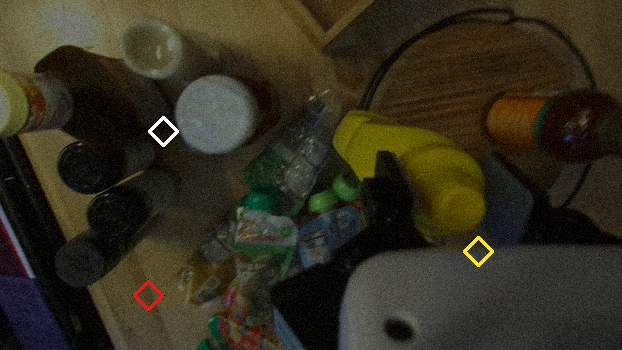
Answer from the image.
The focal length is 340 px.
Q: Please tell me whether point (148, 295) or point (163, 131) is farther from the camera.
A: point (148, 295)
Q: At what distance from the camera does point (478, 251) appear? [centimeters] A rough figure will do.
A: 9
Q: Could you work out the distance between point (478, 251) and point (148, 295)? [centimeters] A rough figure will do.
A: 43
